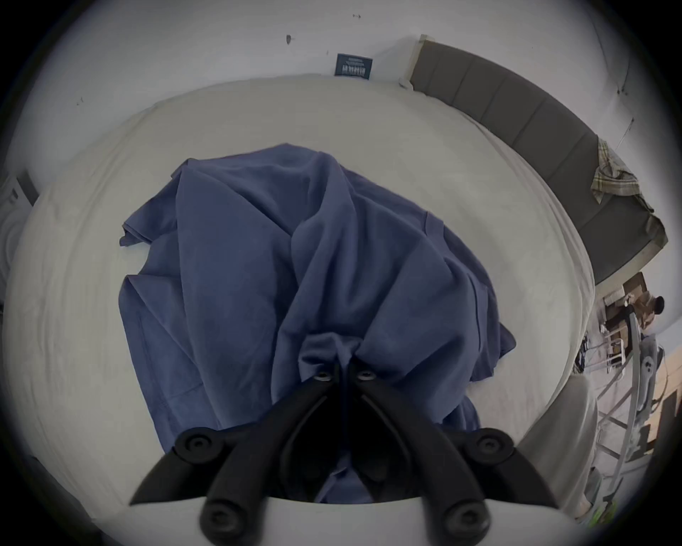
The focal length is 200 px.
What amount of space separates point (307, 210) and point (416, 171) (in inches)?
7.69

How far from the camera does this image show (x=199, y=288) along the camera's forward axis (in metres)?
0.111

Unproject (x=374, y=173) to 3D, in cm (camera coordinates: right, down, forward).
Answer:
(4.1, -12.6, 23.3)

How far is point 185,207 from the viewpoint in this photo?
0.126 metres

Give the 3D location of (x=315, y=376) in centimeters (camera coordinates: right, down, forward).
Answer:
(-1.2, 4.9, 8.8)

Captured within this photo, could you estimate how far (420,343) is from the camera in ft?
0.341

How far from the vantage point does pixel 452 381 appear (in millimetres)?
96

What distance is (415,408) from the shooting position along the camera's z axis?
0.062 meters

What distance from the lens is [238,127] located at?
0.245m

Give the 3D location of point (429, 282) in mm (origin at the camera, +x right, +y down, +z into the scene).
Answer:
(54, 6, 116)

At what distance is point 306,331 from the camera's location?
0.375ft

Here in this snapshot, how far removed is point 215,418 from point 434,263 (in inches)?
7.11

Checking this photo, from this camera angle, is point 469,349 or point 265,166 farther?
point 265,166

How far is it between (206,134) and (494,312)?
45.3cm

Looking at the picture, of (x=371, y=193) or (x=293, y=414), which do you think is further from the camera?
(x=371, y=193)

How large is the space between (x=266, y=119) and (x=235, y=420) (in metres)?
0.400

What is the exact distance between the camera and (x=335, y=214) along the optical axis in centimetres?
12.9

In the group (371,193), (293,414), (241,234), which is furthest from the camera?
(371,193)

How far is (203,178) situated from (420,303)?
0.197 meters

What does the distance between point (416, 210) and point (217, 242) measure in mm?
182

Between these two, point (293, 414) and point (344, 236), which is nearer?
point (293, 414)

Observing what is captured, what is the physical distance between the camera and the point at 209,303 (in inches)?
4.35

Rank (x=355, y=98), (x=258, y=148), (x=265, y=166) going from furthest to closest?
(x=355, y=98) > (x=258, y=148) > (x=265, y=166)
